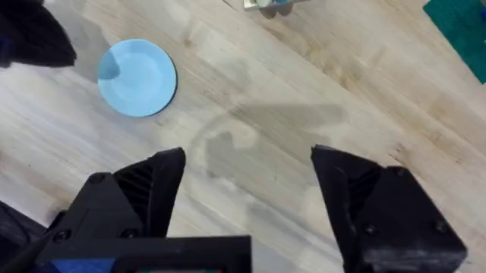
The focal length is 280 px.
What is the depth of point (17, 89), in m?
0.41
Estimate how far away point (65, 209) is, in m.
0.44
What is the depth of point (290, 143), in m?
0.45
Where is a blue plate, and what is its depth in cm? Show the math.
Pixel: (137, 77)
Opposite edges: (97, 78), (177, 78)
Size in the image = 177 - 97 = 80 px
Physical size ≈ 11.8 cm
Distance = focal length * physical size / size in the image = 280 * 11.8 / 80 = 41.3 cm
